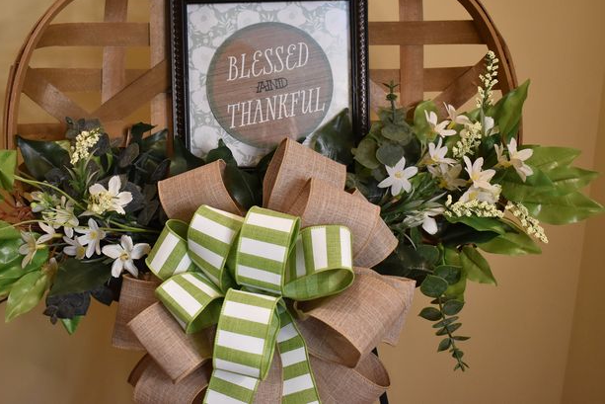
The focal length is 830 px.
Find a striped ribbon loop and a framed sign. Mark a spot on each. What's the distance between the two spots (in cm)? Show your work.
Striped ribbon loop: at (320, 263), depth ≈ 76.9 cm
Framed sign: at (265, 64), depth ≈ 91.2 cm
Difference in the image plane ≈ 20.7 cm
Depth difference = 91.2 − 76.9 = 14.3 cm
Total distance = √(difference in the image plane² + depth difference²) = √(20.7² + 14.3²) = 25.2 cm
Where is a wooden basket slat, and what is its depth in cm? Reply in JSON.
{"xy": [159, 45], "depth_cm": 92.9}
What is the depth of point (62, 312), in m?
0.841
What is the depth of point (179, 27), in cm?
91.7
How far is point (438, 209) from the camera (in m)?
0.855
